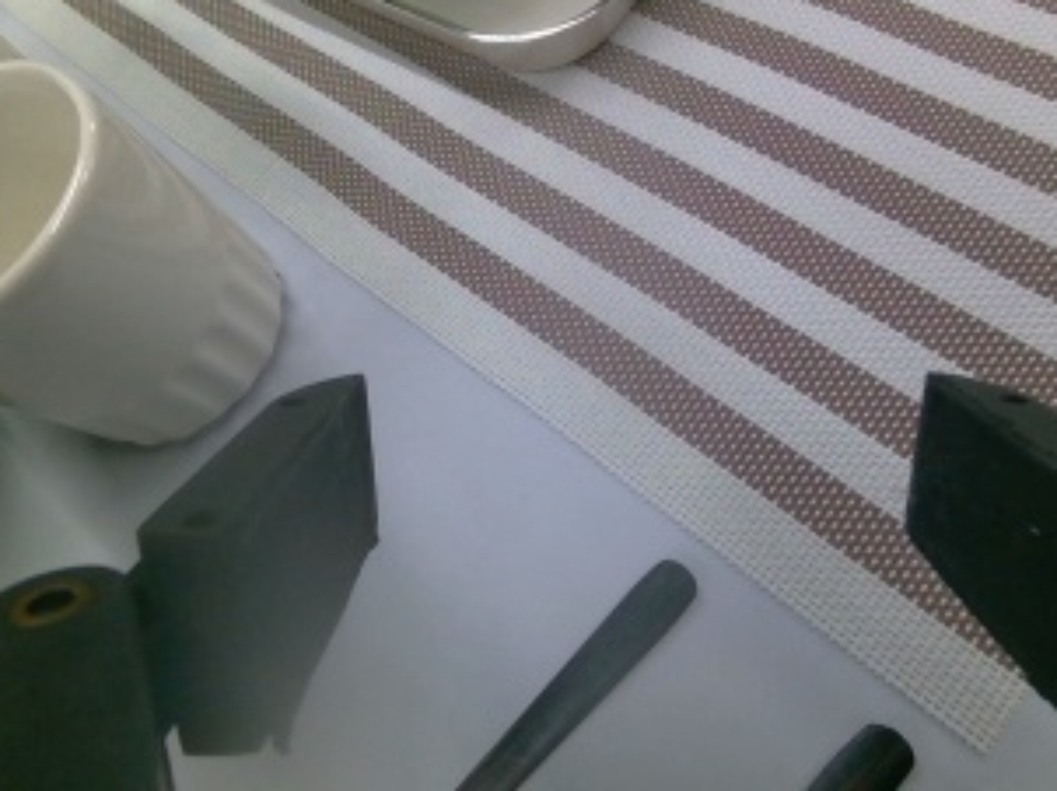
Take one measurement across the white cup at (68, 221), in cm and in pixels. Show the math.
Physical size ≈ 5.7 cm
Edge pixels: (9, 399), (104, 113)
Size in the image = √((104 − 9)² + (399 − 113)²) = 301 px
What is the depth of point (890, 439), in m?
0.152
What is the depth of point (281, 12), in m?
0.240
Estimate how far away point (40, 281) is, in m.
0.129
